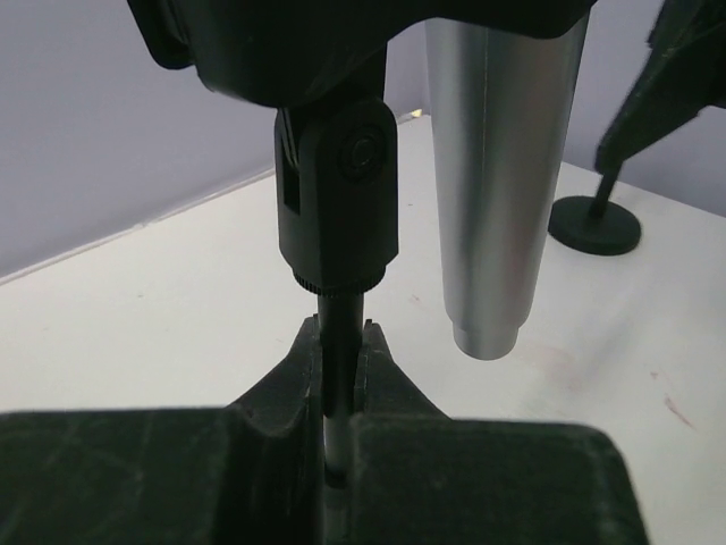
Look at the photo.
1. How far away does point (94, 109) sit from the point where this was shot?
46.8 centimeters
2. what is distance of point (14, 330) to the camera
41.3 centimeters
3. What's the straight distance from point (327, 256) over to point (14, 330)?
46.0 centimeters
